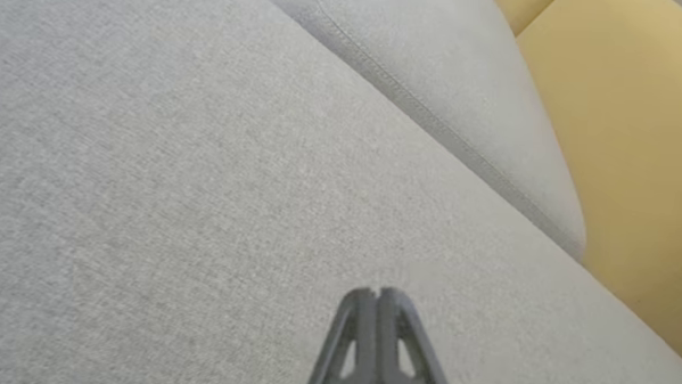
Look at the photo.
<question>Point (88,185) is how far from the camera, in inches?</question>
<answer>Close to 8.3 inches.</answer>
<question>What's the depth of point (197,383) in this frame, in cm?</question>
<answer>Looks like 18.6 centimeters.</answer>
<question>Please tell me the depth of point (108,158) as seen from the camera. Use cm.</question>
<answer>It's about 22.4 centimeters away.</answer>
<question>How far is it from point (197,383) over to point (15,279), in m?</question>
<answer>The distance is about 0.065 meters.</answer>
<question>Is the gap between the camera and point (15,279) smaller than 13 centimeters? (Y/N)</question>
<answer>N.</answer>
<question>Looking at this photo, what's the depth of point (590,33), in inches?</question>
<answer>It's 52.0 inches away.</answer>
